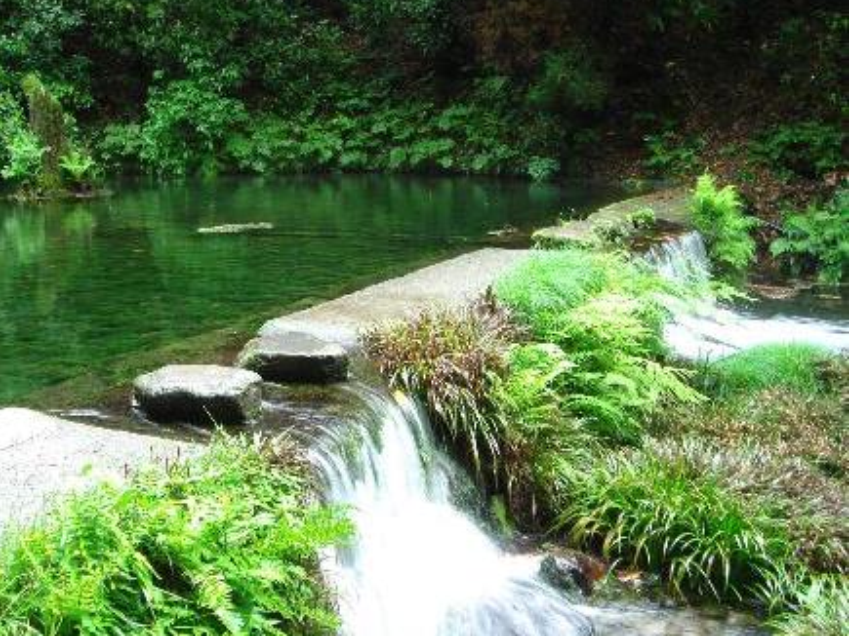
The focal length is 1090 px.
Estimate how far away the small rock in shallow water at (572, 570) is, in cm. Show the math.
Opposite edges: (540, 563), (604, 577)
Actual size ≈ 36.3 cm
Apparent size = √((604 − 540)² + (577 − 563)²) = 66 px
Depth = focal length × actual size ÷ apparent size = 1090 × 36.3 ÷ 66 = 599.5 cm
